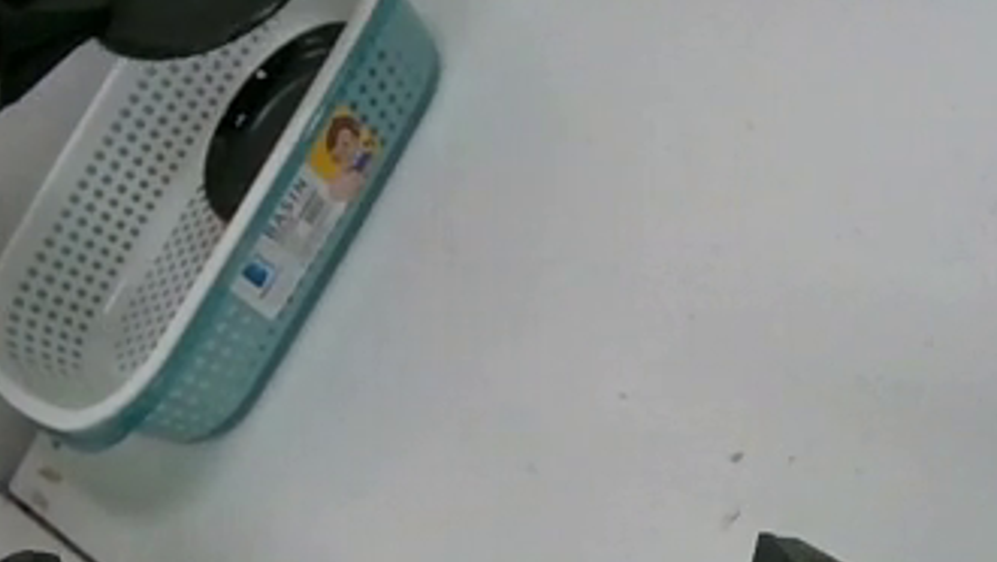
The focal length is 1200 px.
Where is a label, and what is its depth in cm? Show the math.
Location: (333, 179)
Edges: (255, 310), (363, 124)
Size in pixels = sqrt((363 - 255)^2 + (310 - 124)^2) = 215 px
Actual size: about 12.3 cm
Distance from the camera = focal length * actual size / size in pixels = 1200 * 12.3 / 215 = 68.7 cm
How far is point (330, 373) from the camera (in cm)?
68.6
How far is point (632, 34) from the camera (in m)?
0.65
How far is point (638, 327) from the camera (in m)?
0.56
